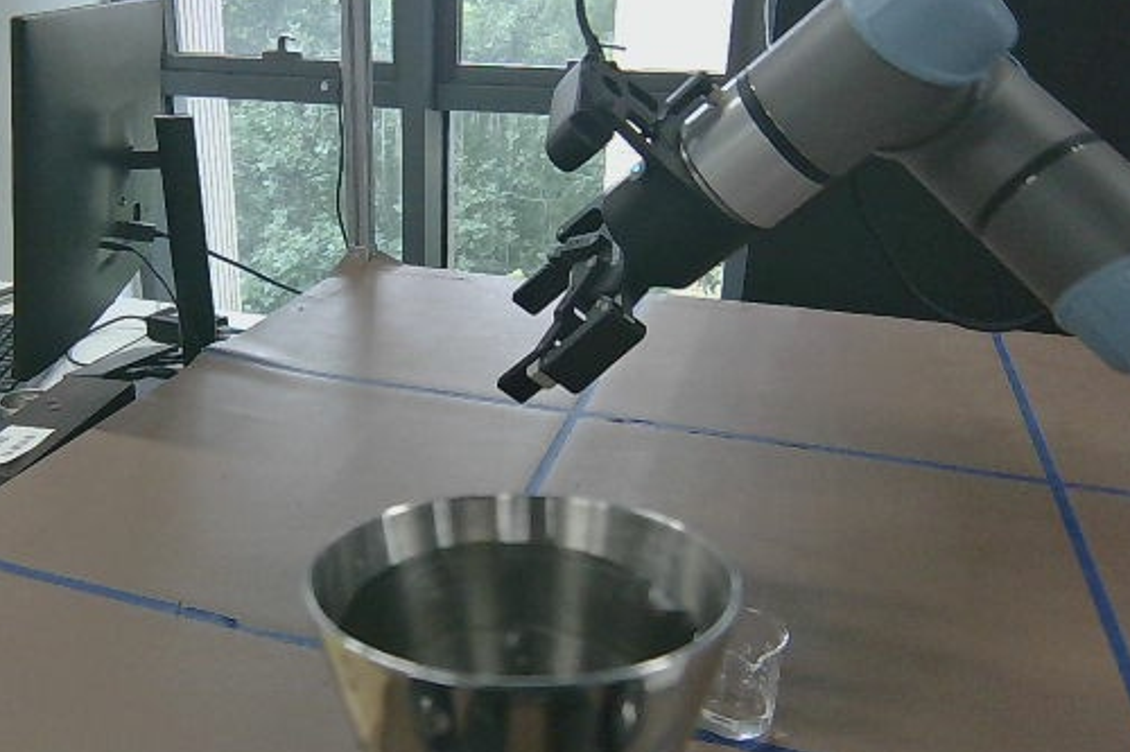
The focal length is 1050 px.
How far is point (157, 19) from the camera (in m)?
1.19
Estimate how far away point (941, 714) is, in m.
0.60
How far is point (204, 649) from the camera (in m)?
0.65
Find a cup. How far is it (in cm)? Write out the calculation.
Location: (740, 698)
Edge pixels: (731, 739), (763, 610)
Span in the image = sqrt((763 - 731)^2 + (739 - 610)^2) = 133 px
Physical span ≈ 7.6 cm
Distance from the camera = focal length * physical span / span in the image = 1050 * 7.6 / 133 = 60.0 cm
